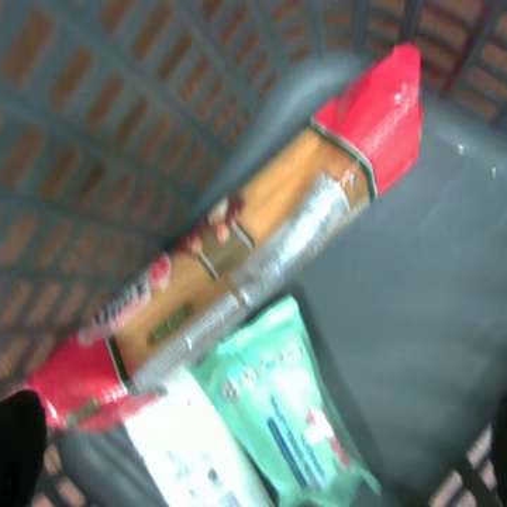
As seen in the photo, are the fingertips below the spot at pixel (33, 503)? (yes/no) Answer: no
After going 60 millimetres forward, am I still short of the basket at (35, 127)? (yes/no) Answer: yes
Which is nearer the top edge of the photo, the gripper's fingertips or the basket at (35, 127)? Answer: the basket at (35, 127)
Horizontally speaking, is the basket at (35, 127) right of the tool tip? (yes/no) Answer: no
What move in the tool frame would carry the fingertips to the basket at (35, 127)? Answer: left by 87 millimetres, up by 39 millimetres, forward by 109 millimetres
